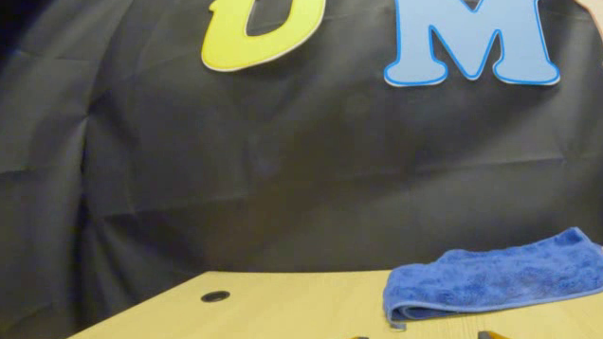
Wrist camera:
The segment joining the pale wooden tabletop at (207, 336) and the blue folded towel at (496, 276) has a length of 0.418 m.
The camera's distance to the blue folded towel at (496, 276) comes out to 0.315 m.
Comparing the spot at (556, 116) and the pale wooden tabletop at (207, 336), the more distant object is the spot at (556, 116).
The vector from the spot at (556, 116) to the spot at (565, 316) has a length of 0.437 m.
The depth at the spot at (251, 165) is 0.637 m.
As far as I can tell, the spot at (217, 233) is 0.676 m from the camera.
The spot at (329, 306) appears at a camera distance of 0.414 m.
